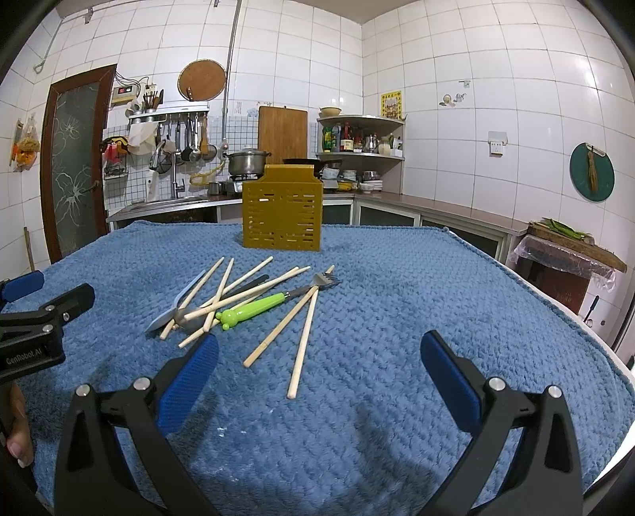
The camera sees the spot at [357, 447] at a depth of 11.8 cm.
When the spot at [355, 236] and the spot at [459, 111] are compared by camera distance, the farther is the spot at [459, 111].
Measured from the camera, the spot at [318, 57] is 164.1 cm away.
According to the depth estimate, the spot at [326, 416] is 14.2 cm from the camera.
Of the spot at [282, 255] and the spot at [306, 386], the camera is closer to the spot at [306, 386].
